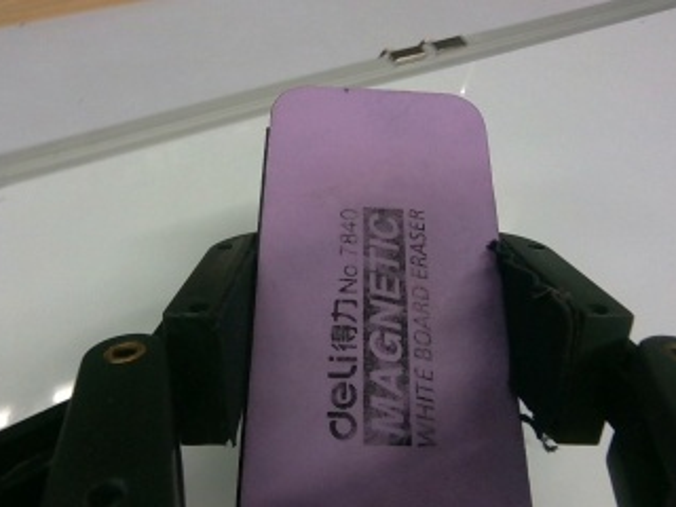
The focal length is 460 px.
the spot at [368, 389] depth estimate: 3.0in
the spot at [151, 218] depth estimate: 7.4in
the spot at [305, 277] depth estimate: 3.3in
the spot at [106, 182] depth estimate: 7.7in
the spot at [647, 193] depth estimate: 8.2in
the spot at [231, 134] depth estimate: 8.4in
